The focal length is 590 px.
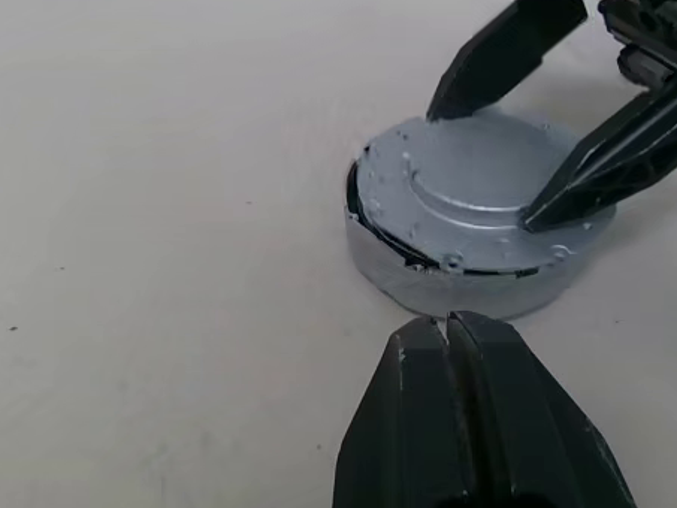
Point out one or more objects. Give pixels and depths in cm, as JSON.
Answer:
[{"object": "lid", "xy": [475, 212], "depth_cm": 18.7}]

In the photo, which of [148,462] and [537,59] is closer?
[148,462]

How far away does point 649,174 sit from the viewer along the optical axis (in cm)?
16.6

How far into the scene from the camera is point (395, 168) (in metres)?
0.209

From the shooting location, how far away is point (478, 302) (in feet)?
0.607

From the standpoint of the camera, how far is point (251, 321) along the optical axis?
0.201 m

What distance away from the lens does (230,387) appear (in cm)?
18.4

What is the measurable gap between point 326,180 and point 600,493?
201 millimetres

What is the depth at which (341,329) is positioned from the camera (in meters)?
0.196

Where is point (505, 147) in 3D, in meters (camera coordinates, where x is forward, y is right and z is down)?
(0.208, 0.060, -0.038)

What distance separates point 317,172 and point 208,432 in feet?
0.396

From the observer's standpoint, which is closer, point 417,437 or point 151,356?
point 417,437

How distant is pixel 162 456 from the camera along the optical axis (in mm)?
170

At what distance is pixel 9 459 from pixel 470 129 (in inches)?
7.18

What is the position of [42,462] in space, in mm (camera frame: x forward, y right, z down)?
(172, -84, 59)

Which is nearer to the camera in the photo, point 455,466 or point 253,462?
point 455,466

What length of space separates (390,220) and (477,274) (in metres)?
0.034

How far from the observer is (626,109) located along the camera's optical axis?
0.547ft
